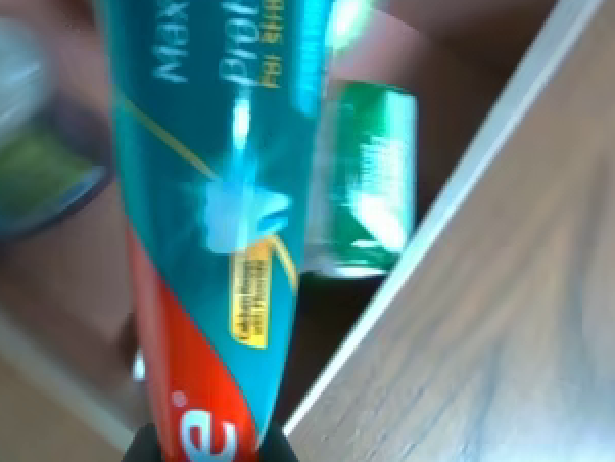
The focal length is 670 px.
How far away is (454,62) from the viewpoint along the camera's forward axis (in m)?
0.29

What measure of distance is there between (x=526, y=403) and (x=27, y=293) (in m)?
0.21

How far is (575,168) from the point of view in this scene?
0.29 m

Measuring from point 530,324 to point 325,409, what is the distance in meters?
0.09

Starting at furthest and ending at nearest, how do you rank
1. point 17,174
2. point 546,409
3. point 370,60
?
point 370,60 → point 546,409 → point 17,174

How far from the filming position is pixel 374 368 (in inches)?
10.94

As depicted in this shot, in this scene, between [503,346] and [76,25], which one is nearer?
[503,346]

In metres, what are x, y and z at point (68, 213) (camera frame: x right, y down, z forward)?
(-0.108, -0.008, 0.288)

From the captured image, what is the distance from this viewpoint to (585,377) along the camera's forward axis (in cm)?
27.5

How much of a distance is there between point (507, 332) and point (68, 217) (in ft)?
0.63

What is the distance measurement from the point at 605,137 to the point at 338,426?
6.23 inches

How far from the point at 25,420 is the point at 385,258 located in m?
0.18

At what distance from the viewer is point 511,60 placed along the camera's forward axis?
27.3 cm

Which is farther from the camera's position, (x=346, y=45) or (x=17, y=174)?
(x=346, y=45)

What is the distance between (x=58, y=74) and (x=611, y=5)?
24.3 cm

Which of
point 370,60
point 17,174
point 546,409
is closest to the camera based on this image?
point 17,174

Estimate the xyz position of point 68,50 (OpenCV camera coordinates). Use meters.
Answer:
(-0.114, -0.086, 0.301)

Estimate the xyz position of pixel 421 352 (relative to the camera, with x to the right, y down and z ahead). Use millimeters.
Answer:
(44, 49, 278)

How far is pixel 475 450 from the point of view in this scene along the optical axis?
272 mm

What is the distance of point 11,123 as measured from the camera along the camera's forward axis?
201 mm

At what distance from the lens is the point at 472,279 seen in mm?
282

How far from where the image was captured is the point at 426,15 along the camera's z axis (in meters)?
0.28
